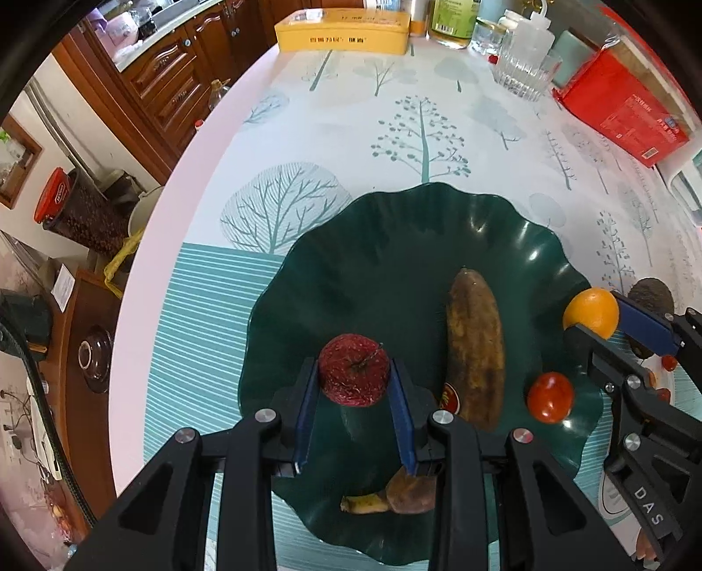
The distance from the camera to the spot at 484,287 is 133 mm.
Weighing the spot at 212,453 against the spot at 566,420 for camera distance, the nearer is the spot at 212,453.
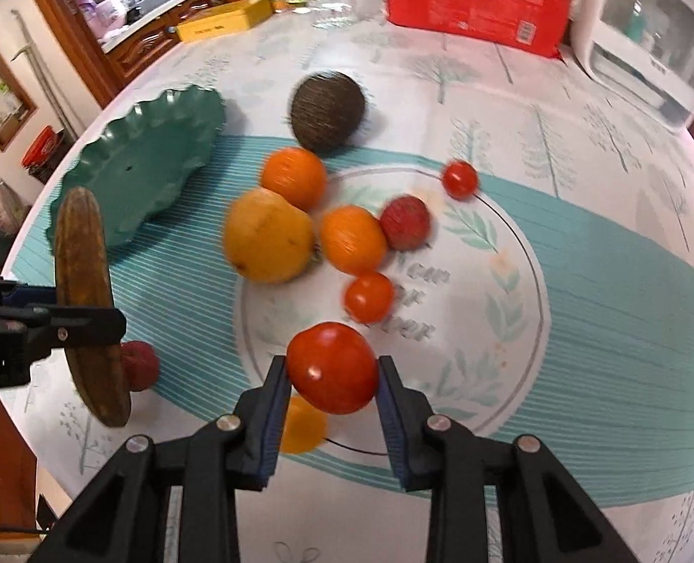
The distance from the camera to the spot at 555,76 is 291 mm.
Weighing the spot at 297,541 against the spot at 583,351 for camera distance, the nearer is the spot at 297,541.
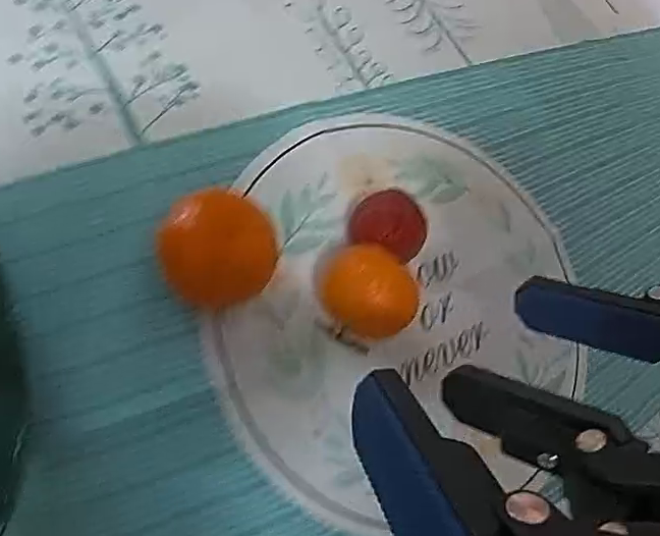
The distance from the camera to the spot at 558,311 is 193 mm.
